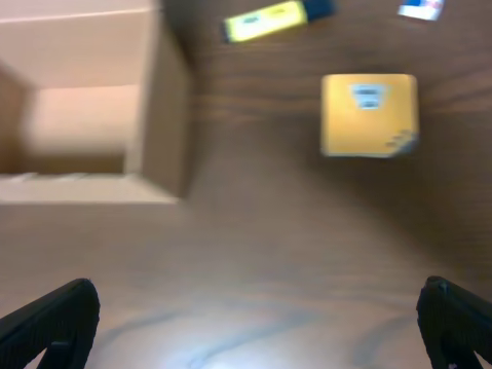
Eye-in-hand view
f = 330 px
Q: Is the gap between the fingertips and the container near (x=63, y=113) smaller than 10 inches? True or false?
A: false
